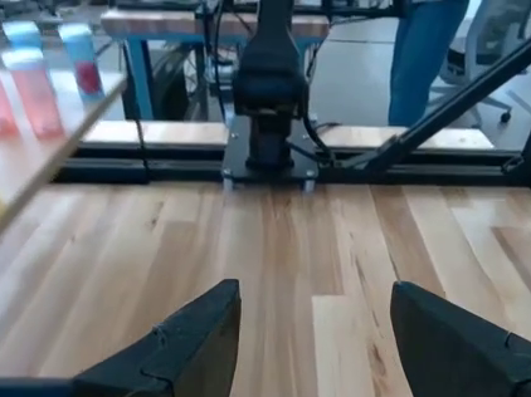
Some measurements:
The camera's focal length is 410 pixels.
[INFO] the pink bottle at pixel 23,60 width across: 2.4 cm
